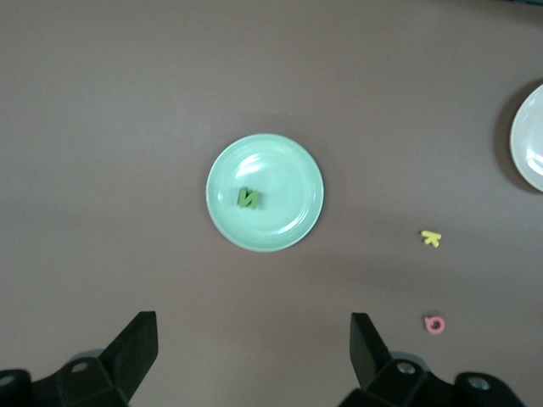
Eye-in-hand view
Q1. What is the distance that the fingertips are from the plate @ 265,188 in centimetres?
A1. 42.8

